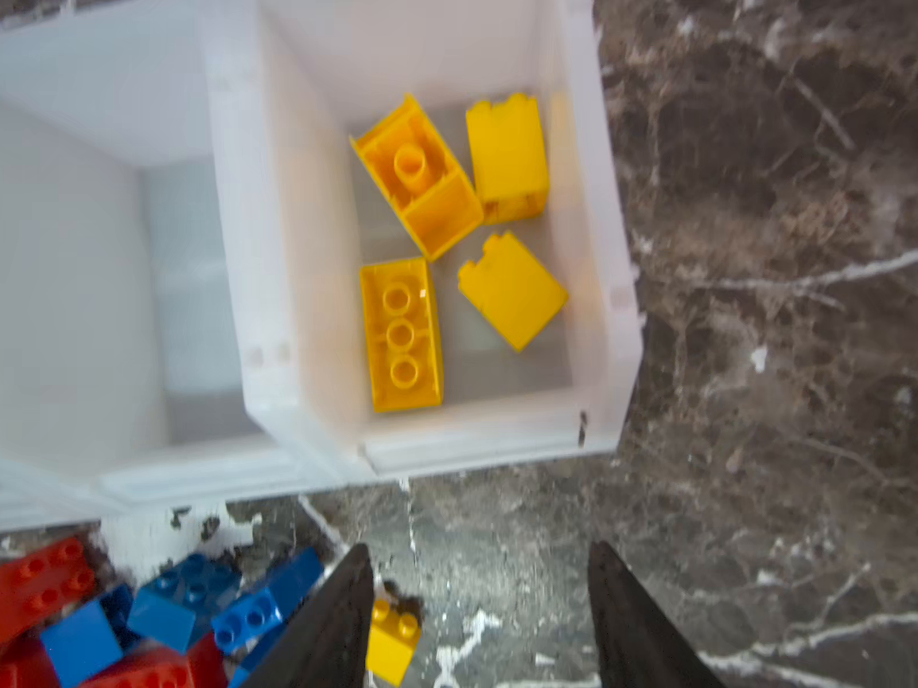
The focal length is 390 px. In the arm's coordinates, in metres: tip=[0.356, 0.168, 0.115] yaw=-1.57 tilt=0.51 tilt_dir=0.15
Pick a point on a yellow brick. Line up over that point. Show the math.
Yellow brick: at (517, 294)
Where the gripper would land: (495, 458)
Error right in the image ≈ 0.011 m
Error up in the image ≈ 0.074 m
Image right, in the arm's axes = (cos(yaw), sin(yaw)) = (cos(-1.57), sin(-1.57)) = (0.001, -1.000)
Image up, in the arm's axes = (-sin(yaw), cos(yaw)) = (1.000, 0.001)
Move = error right × image right + error up × image up = 0.011 × (0.001, -1.000) + 0.074 × (1.000, 0.001) = (0.074, -0.011) m
Target = tip + move = (0.356, 0.168) + (0.074, -0.011) = (0.430, 0.157) m
Length of the move = √(0.074² + (-0.011)²) = 0.075 m
Lined up already (within 0.02 m)? 0.075 ≥ 0.02, so no
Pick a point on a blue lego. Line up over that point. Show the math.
Blue lego: at (264, 608)
Where the gripper would land: (495, 458)
Error right in the image ≈ -0.100 m
Error up in the image ≈ -0.055 m
Image right, in the arm's axes = (cos(yaw), sin(yaw)) = (cos(-1.57), sin(-1.57)) = (0.001, -1.000)
Image up, in the arm's axes = (-sin(yaw), cos(yaw)) = (1.000, 0.001)
Move = error right × image right + error up × image up = -0.100 × (0.001, -1.000) + (-0.055) × (1.000, 0.001) = (-0.055, 0.100) m
Target = tip + move = (0.356, 0.168) + (-0.055, 0.100) = (0.301, 0.268) m
Length of the move = √((-0.055)² + 0.100²) = 0.114 m
Lined up already (within 0.02 m)? 0.114 ≥ 0.02, so no
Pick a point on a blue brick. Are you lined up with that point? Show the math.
Blue brick: at (177, 605)
Where the gripper would land: (495, 458)
Error right in the image ≈ -0.148 m
Error up in the image ≈ -0.061 m
Image right, in the arm's axes = (cos(yaw), sin(yaw)) = (cos(-1.57), sin(-1.57)) = (0.001, -1.000)
Image up, in the arm's axes = (-sin(yaw), cos(yaw)) = (1.000, 0.001)
Move = error right × image right + error up × image up = -0.148 × (0.001, -1.000) + (-0.061) × (1.000, 0.001) = (-0.061, 0.148) m
Target = tip + move = (0.356, 0.168) + (-0.061, 0.148) = (0.295, 0.316) m
Length of the move = √((-0.061)² + 0.148²) = 0.160 m
Lined up (within 0.02 m)? 0.160 ≥ 0.02, so no
